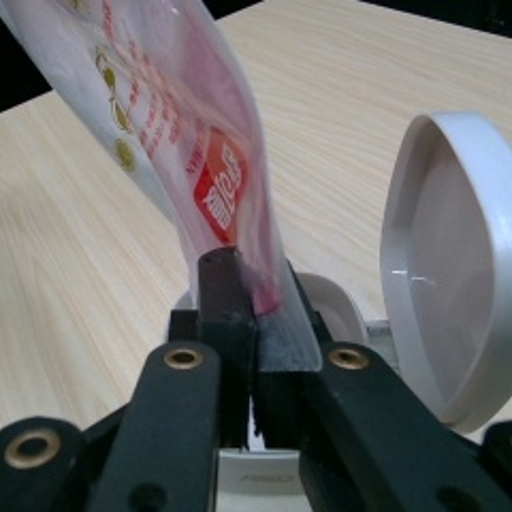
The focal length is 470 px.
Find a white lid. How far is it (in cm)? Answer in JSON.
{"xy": [444, 250], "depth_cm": 13.2}
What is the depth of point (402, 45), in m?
0.517
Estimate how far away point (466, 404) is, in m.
0.105
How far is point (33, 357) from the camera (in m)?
0.315
